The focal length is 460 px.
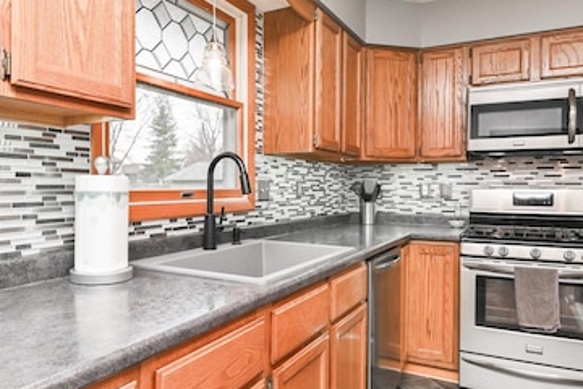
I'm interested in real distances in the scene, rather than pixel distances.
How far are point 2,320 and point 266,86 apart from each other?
1.89 meters

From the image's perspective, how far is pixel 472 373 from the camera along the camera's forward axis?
276 cm

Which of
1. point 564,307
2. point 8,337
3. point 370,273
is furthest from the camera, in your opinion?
point 564,307

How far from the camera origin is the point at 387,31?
128 inches

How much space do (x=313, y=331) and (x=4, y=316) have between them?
0.95 m

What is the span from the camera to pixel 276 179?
2.66 m

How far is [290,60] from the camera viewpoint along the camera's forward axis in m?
2.49

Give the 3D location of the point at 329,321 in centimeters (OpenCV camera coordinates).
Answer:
(13, 47, 171)

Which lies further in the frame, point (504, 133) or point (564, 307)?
point (504, 133)

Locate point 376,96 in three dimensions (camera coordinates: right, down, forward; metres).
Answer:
(0.58, -0.68, 3.24)

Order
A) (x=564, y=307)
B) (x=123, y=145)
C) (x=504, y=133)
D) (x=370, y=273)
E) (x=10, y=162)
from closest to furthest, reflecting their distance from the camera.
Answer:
(x=10, y=162) < (x=123, y=145) < (x=370, y=273) < (x=564, y=307) < (x=504, y=133)

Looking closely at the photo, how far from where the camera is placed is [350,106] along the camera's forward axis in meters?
2.93

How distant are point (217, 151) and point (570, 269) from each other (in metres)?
1.97

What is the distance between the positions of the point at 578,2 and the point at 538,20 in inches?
8.8

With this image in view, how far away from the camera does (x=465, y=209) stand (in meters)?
3.47

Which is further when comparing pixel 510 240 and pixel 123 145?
pixel 510 240

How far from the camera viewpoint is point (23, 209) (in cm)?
128

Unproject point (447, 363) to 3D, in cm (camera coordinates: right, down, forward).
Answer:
(94, 103, 288)

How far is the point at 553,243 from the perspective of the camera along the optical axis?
2610 millimetres

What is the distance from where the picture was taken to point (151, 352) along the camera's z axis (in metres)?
0.85

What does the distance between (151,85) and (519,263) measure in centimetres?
217

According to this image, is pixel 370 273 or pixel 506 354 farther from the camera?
pixel 506 354

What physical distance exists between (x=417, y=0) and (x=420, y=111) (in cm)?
77
